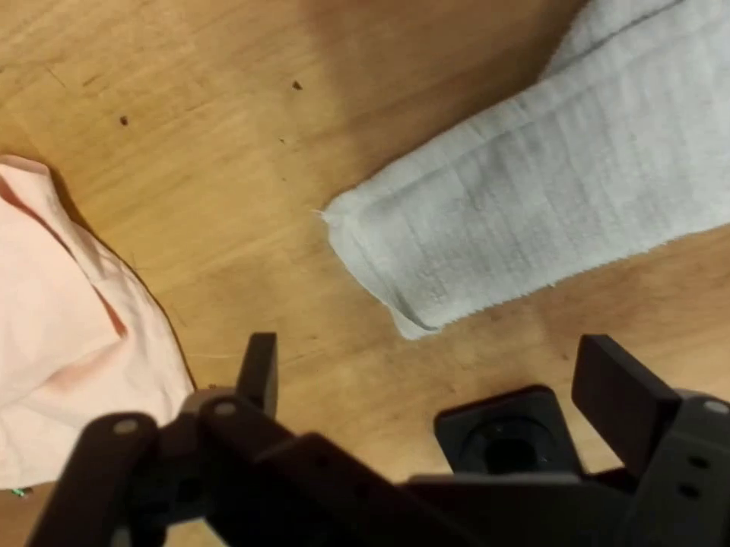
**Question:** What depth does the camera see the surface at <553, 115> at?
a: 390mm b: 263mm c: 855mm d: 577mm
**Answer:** b: 263mm

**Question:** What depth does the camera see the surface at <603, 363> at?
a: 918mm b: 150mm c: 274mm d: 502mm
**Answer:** b: 150mm

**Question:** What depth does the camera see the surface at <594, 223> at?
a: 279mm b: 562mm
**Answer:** a: 279mm

